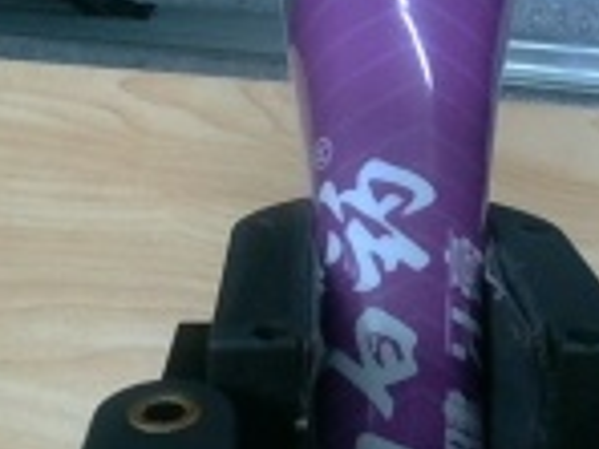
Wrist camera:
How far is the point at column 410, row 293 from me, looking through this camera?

Roughly 8.7 cm.

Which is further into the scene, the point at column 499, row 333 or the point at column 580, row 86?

The point at column 580, row 86.

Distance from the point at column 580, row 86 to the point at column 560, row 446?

Roughly 111.6 cm.

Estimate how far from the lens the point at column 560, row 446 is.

Roughly 7.6 cm.

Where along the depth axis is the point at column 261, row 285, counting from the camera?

Roughly 8.4 cm.

